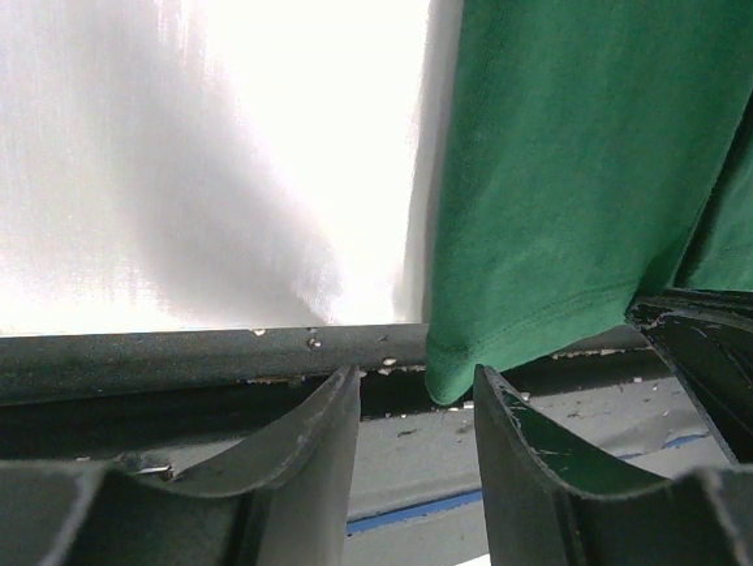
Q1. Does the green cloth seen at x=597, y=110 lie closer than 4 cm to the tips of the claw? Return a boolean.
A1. false

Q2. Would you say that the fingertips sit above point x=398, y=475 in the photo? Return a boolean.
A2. true

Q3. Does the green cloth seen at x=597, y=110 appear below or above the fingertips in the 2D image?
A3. above

